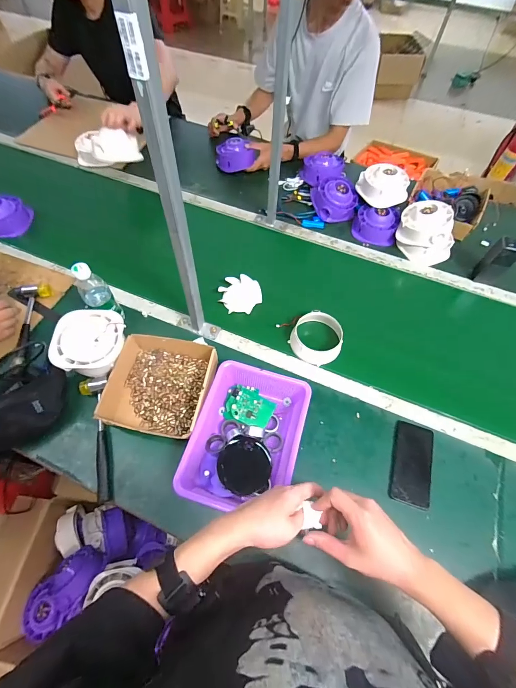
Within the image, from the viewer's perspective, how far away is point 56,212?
41.25 inches

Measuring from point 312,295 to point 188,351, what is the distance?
0.414 m

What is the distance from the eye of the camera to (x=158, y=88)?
0.351 m

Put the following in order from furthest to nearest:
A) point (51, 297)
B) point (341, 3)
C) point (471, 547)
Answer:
1. point (341, 3)
2. point (51, 297)
3. point (471, 547)

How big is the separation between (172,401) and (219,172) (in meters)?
0.851

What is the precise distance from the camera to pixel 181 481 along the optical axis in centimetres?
54.4

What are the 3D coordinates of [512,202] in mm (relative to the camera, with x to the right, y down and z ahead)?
(1325, -737, 1605)

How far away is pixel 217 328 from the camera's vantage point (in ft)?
2.522

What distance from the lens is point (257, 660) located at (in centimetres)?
24.9

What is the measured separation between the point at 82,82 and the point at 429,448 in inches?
73.17

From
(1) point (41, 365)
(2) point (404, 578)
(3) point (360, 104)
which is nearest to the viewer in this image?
(2) point (404, 578)

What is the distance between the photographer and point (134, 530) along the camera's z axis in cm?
85.4

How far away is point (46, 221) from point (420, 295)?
126.6 centimetres

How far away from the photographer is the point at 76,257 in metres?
0.956

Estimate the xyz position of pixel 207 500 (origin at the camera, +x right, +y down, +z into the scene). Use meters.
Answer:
(-0.087, 0.271, 0.535)

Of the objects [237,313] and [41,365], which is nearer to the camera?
[41,365]

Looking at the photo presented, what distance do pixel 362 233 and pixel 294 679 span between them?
0.957 metres

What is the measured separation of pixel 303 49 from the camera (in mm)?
1015

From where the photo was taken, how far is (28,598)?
806 mm

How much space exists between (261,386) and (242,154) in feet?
2.622

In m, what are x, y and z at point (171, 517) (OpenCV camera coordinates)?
(-0.159, 0.318, 0.566)

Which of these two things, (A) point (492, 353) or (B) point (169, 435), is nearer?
(B) point (169, 435)

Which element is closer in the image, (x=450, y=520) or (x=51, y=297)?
(x=450, y=520)
